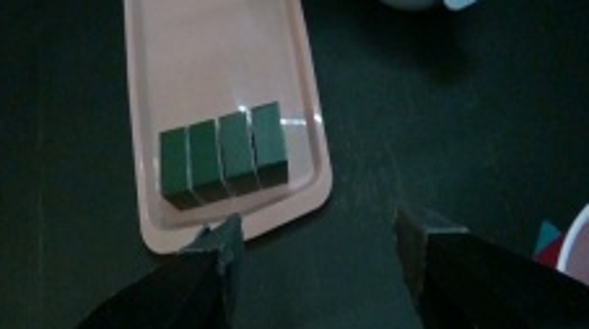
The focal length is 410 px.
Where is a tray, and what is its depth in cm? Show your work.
Pixel: (216, 27)
Edges: (131, 95), (313, 65)
Size in pixels = √((313 − 131)² + (95 − 65)²) = 184 px
Actual size ≈ 15.2 cm
Depth = focal length × actual size ÷ size in pixels = 410 × 15.2 ÷ 184 = 33.9 cm
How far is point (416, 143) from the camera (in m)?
0.328
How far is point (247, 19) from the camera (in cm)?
35.9
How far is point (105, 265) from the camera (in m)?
0.312
